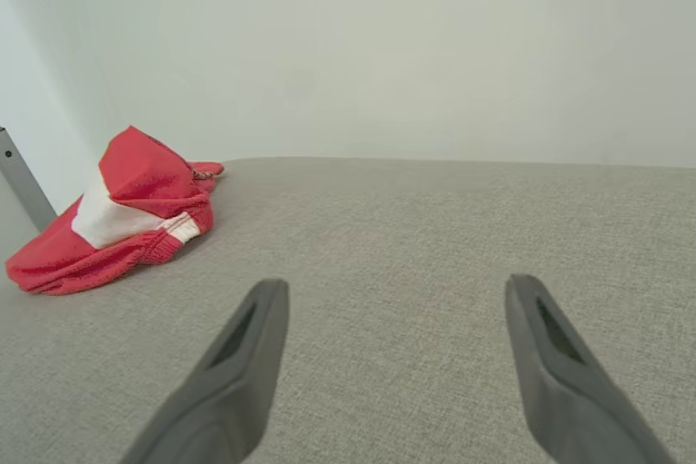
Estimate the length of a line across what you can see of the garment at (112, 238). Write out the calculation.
Actual size ≈ 12.9 cm
Opposite edges: (66, 293), (182, 159)
Apparent size = √((182 − 66)² + (293 − 159)²) = 177 px
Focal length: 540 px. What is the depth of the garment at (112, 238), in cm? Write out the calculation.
Distance = focal length × actual size ÷ apparent size = 540 × 12.9 ÷ 177 = 39.4 cm
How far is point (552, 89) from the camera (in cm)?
57.0
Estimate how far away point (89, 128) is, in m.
1.062
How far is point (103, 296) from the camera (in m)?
0.370
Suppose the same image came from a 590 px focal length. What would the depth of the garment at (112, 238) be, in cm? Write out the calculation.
Distance = focal length × actual size ÷ apparent size = 590 × 12.9 ÷ 177 = 43.0 cm
